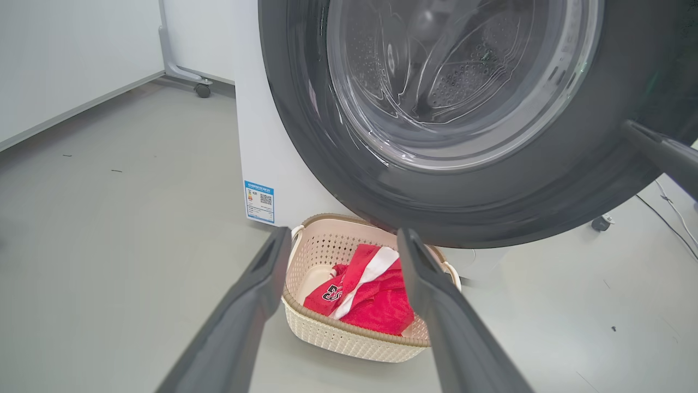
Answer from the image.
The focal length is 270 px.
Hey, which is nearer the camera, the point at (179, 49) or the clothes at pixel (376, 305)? The clothes at pixel (376, 305)
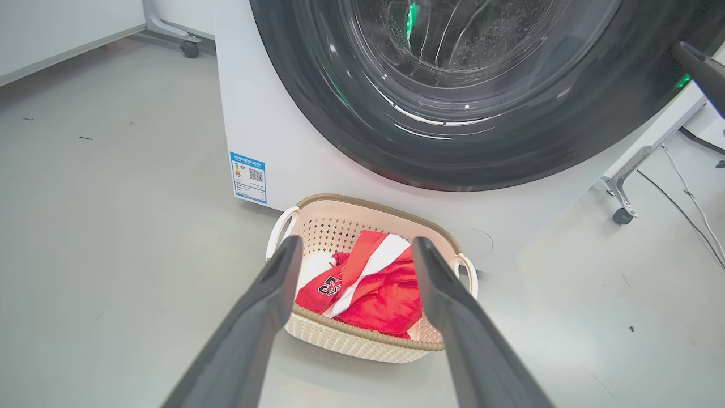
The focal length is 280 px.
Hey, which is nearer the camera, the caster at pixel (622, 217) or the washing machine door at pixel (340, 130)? The washing machine door
